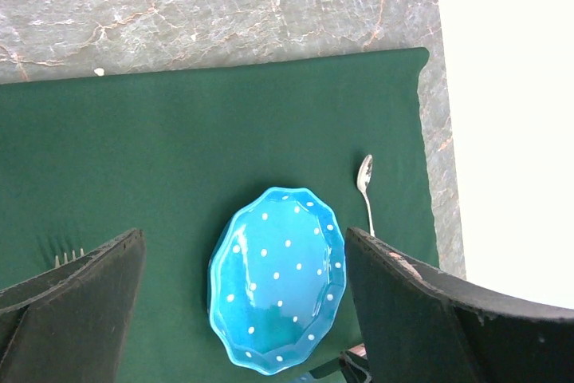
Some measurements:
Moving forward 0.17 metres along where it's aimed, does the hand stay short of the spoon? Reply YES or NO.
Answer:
YES
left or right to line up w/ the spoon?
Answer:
right
